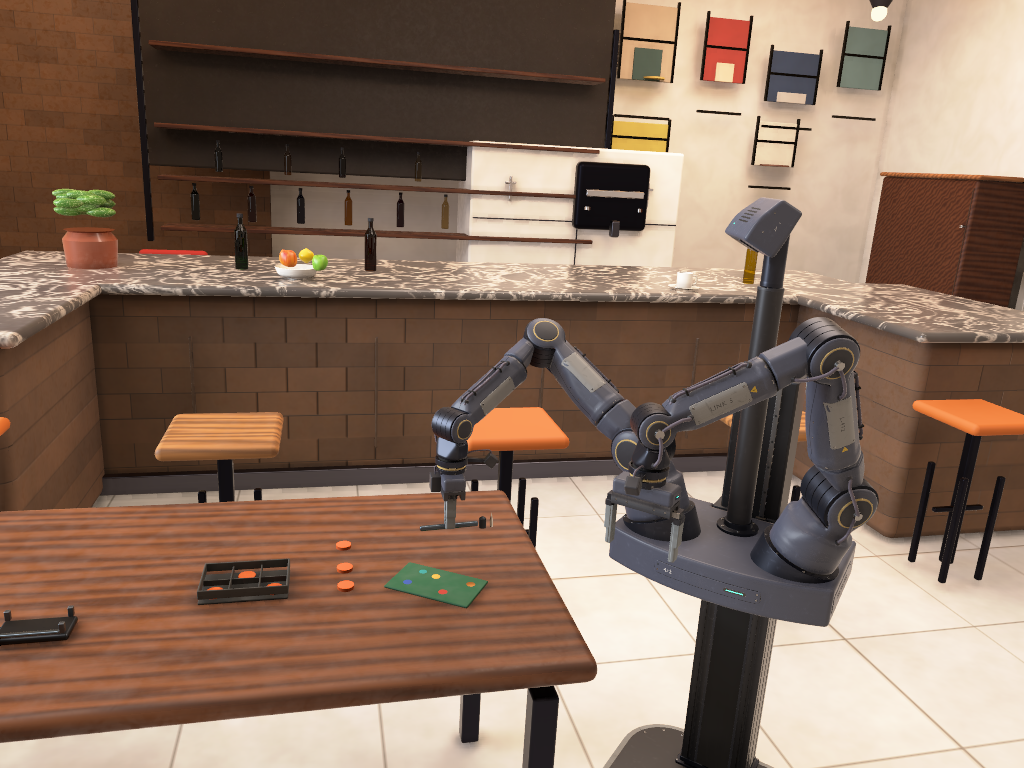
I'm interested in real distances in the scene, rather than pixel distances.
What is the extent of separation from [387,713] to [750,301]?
2979 millimetres

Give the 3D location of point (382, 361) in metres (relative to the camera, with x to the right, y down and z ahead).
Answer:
(-0.681, -0.118, 4.123)

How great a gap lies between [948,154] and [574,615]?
281.51 inches

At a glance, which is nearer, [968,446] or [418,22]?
[968,446]

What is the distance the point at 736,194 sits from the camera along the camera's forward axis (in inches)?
340.08

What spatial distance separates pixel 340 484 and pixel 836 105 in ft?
23.795

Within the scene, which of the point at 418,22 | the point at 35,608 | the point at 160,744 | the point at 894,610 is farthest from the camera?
the point at 418,22

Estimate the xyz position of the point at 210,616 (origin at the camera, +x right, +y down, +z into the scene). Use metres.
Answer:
(-0.608, 0.469, 1.580)

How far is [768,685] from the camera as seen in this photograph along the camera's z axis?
9.020ft

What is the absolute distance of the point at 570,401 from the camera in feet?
14.534

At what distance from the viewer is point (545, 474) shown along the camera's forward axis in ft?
14.647

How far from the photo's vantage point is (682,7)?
7953 millimetres

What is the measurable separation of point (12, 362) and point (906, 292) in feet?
15.533

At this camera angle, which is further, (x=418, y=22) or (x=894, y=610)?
(x=418, y=22)

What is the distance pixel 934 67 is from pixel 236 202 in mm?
7159

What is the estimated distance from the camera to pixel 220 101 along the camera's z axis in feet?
21.291

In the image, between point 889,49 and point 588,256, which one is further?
point 889,49

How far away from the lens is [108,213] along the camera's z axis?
4005 millimetres

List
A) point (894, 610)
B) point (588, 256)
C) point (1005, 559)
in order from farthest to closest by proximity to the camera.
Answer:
point (588, 256)
point (1005, 559)
point (894, 610)

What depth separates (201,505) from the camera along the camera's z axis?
2.070 meters

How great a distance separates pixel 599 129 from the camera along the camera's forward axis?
285.85 inches

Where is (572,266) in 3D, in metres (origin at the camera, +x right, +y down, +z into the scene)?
(0.405, -0.786, 5.241)

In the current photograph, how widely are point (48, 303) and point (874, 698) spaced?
11.267 ft
